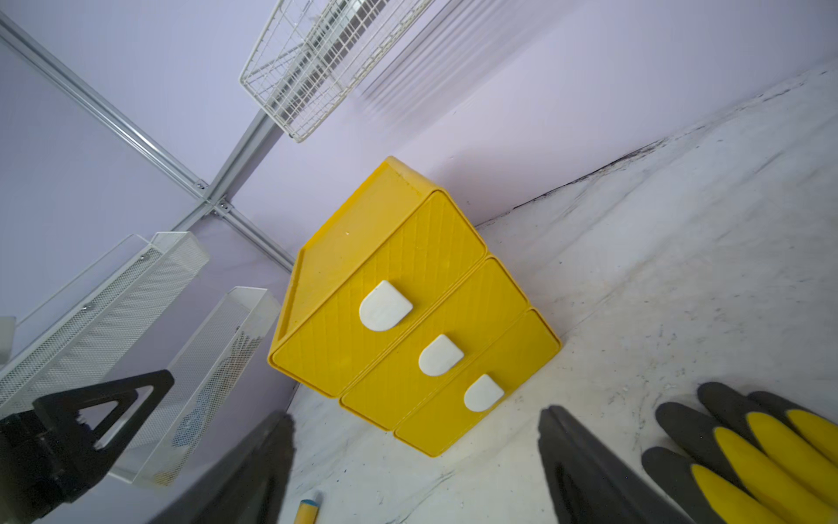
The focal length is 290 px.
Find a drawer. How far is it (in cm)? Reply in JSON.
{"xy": [528, 344], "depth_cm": 29.6}
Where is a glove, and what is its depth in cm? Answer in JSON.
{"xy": [757, 472], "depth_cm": 16.7}
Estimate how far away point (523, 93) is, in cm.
40.6
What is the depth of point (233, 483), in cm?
6.6
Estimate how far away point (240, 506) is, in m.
0.070
